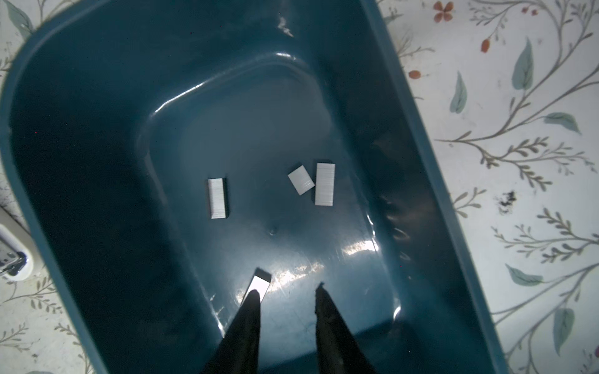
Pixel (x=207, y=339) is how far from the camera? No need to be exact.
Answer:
Seen from the camera, pixel (x=207, y=339) lies at a depth of 6 inches.
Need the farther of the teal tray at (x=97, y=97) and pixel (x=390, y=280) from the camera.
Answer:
As for the teal tray at (x=97, y=97) and pixel (x=390, y=280), the farther away is pixel (x=390, y=280).
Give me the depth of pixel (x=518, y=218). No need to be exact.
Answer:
Relative to the camera, pixel (x=518, y=218) sits at a depth of 6 inches.
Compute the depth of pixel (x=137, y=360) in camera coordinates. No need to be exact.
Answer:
From the viewpoint of this photo, pixel (x=137, y=360) is 4 inches away.
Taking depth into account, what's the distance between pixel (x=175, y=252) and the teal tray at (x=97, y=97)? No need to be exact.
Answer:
Pixel (x=175, y=252) and the teal tray at (x=97, y=97) are 4 inches apart.
